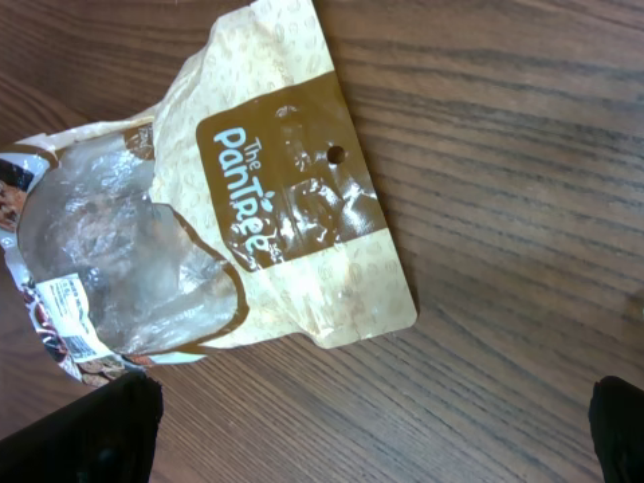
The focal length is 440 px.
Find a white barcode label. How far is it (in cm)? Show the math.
Position in the image: (61, 290)
Edge pixels: (56, 280), (90, 358)
Apparent size = √((90 − 56)² + (358 − 280)²) = 85 px
Physical size ≈ 4.6 cm
Depth = focal length × physical size / apparent size = 440 × 4.6 / 85 = 23.8 cm
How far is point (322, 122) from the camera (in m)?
0.176
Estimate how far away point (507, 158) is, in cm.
16.8
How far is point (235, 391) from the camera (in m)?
0.233
